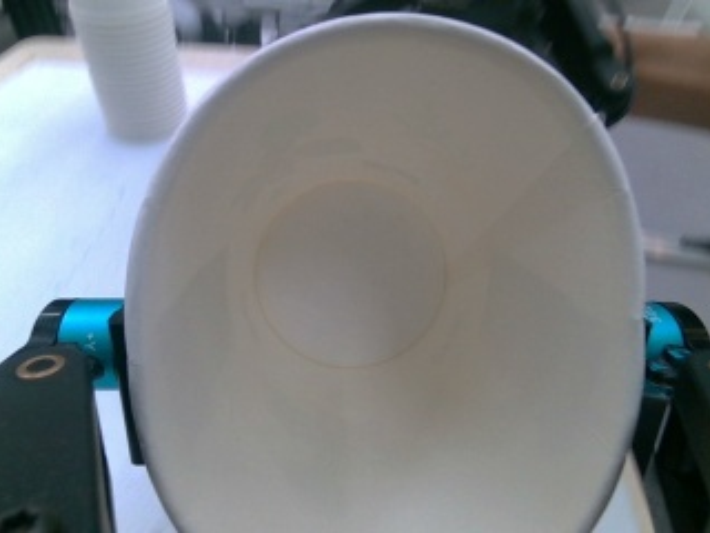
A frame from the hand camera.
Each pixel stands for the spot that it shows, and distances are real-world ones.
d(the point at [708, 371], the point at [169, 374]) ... 8.2 cm
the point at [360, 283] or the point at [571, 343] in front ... The point at [571, 343]
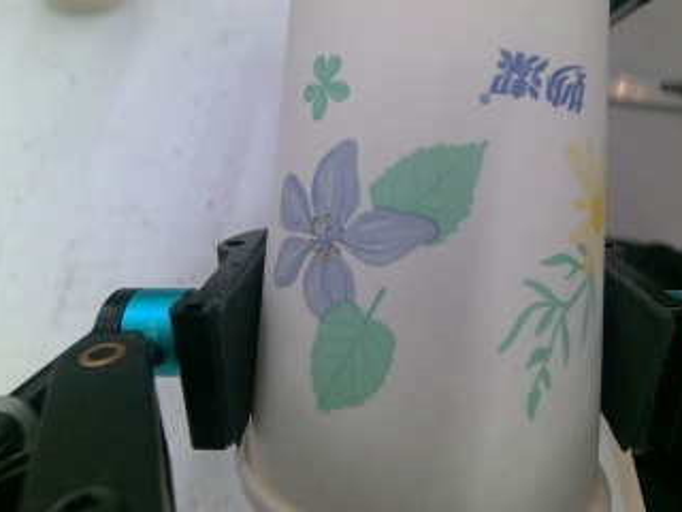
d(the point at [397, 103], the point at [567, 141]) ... 2.7 cm
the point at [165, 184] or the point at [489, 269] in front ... The point at [489, 269]
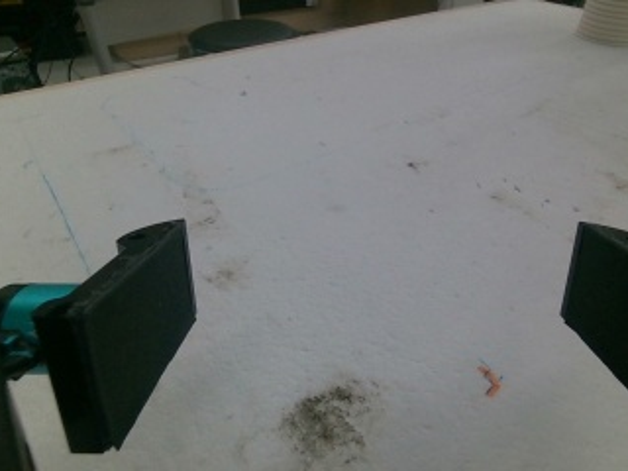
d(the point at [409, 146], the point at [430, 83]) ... 11.6 cm
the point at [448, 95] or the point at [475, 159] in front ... The point at [475, 159]
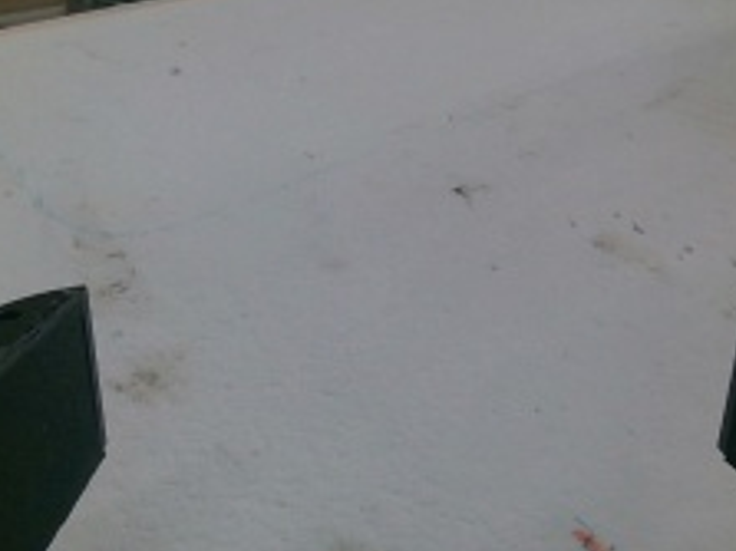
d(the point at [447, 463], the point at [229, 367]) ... 5.9 cm
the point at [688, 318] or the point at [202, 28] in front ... The point at [688, 318]
